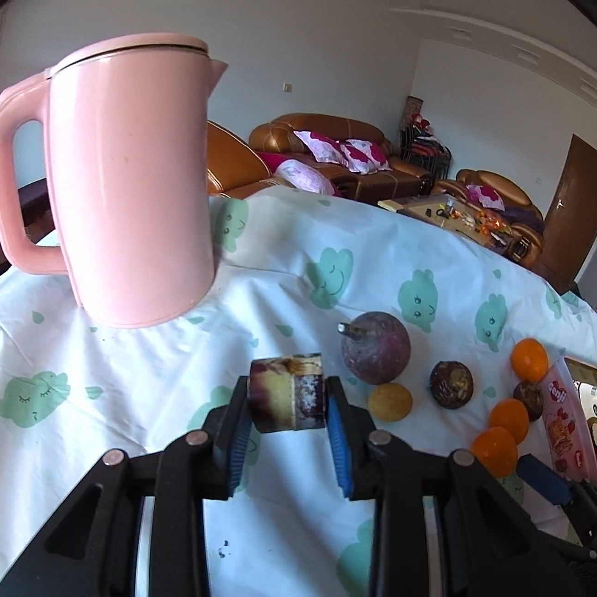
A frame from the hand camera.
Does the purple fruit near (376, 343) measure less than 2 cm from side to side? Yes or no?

No.

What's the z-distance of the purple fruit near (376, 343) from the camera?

Its depth is about 16.9 cm.

